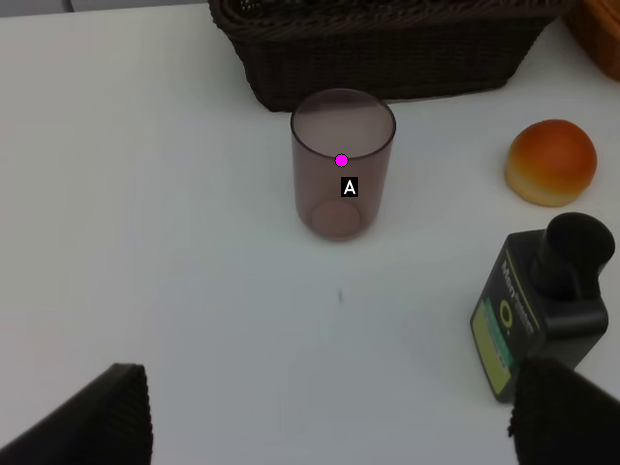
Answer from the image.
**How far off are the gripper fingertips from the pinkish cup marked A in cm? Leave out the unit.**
24.2

